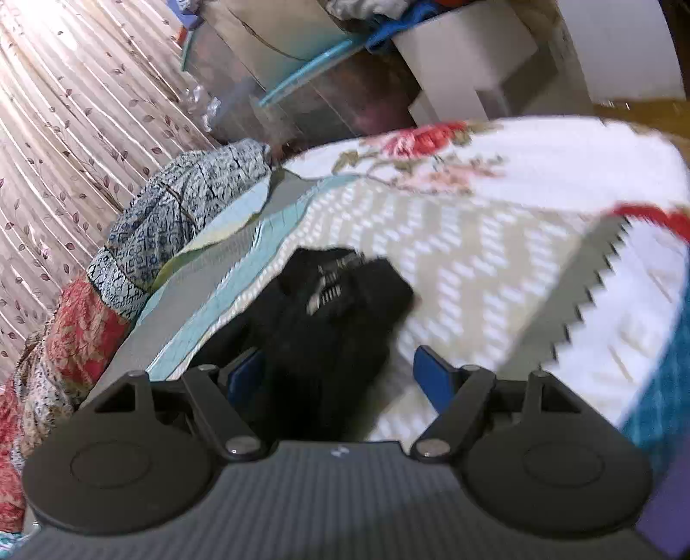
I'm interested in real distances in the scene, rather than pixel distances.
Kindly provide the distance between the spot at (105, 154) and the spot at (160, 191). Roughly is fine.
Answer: 59 centimetres
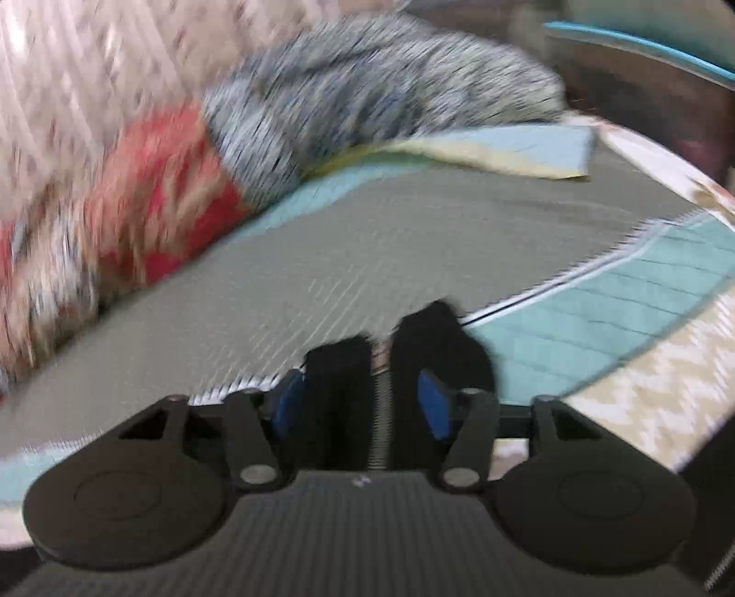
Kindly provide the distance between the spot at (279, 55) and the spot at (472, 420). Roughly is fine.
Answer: 64 centimetres
